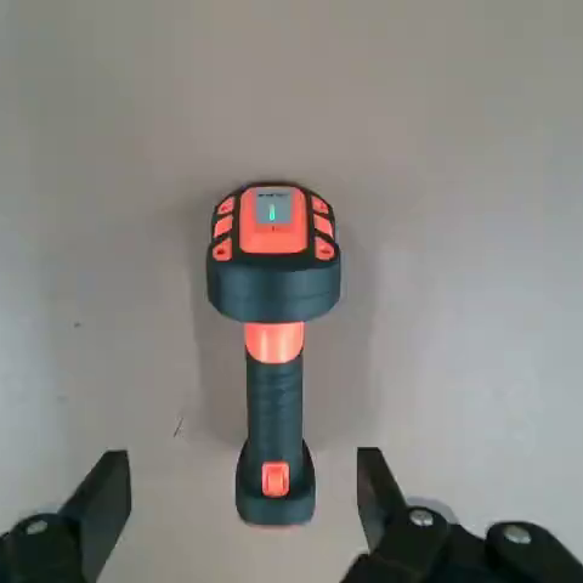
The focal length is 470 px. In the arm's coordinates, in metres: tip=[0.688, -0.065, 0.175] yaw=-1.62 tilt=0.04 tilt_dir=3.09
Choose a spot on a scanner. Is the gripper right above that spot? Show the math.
Scanner: pixel (272, 351)
Going straight down, the gripper lands at: (256, 371)
Error right in the picture ~ 0.008 m
Error up in the picture ~ 0.011 m
Picture right, in the arm's axes = (cos(yaw), sin(yaw)) = (cos(-1.62), sin(-1.62)) = (-0.049, -0.999)
Picture up, in the arm's axes = (-sin(yaw), cos(yaw)) = (0.999, -0.049)
Move = error right * picture right + error up * picture up = 0.008 * (-0.049, -0.999) + 0.011 * (0.999, -0.049) = (0.011, -0.009) m
Goal = tip + move = (0.688, -0.065) + (0.011, -0.009) = (0.699, -0.074) m
Distance to move = sqrt(0.011**2 + (-0.009)**2) = 0.014 m
Lined up (within 0.02 m)? 0.014 < 0.02, so yes
